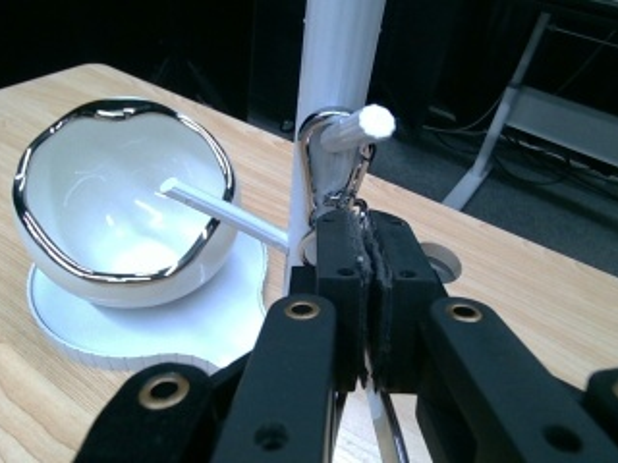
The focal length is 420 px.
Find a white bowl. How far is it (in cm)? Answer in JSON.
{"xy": [126, 247], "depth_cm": 30.6}
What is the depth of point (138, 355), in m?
0.257
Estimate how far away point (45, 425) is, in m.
0.234
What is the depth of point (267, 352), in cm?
6.3
